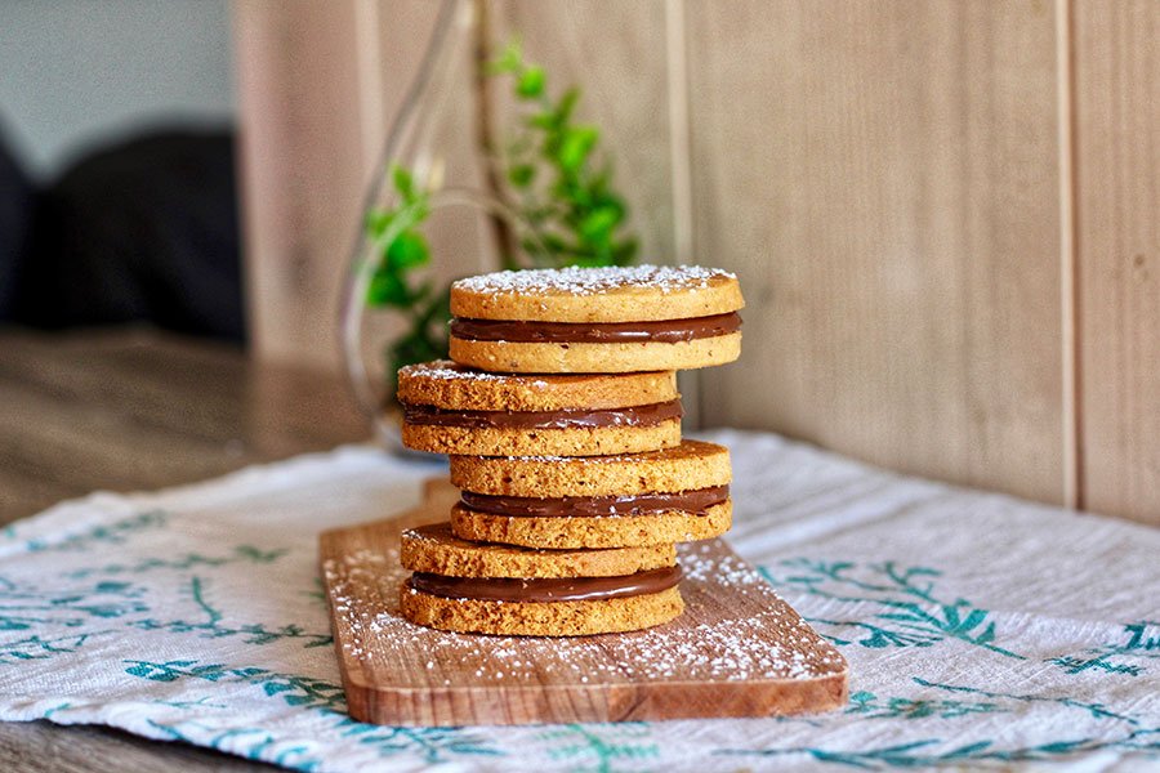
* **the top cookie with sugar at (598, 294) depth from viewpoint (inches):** 19.1
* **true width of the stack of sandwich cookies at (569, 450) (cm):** 7.3
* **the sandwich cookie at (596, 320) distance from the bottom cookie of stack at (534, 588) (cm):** 5.7
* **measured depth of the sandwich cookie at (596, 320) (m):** 0.485
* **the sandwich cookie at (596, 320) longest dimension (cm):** 6.0
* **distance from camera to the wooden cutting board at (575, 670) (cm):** 46.5
